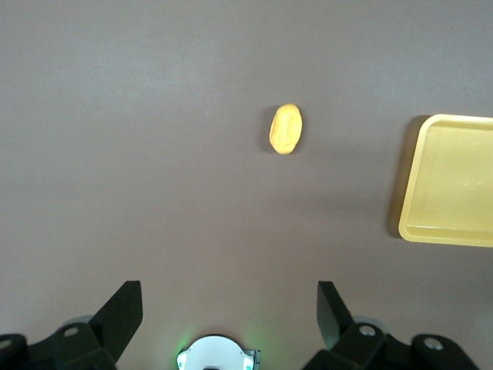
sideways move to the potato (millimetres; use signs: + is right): 76
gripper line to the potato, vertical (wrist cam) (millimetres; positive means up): 137
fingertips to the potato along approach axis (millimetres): 394
